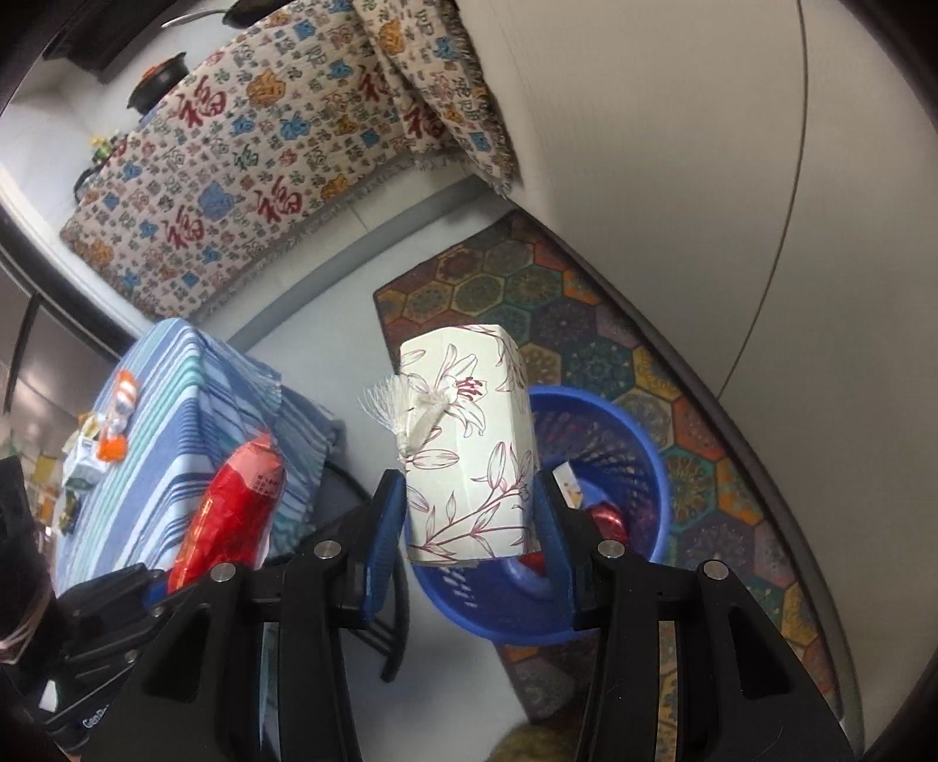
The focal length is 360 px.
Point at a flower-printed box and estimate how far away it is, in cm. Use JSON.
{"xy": [470, 477], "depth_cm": 10.8}
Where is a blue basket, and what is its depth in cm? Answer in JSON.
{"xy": [513, 591], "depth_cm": 43.9}
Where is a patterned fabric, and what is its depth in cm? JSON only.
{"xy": [330, 96], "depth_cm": 59.0}
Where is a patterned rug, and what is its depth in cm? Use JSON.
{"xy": [506, 276], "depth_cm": 81.5}
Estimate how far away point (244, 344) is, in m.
1.024
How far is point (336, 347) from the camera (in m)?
0.904
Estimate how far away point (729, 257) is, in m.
0.266
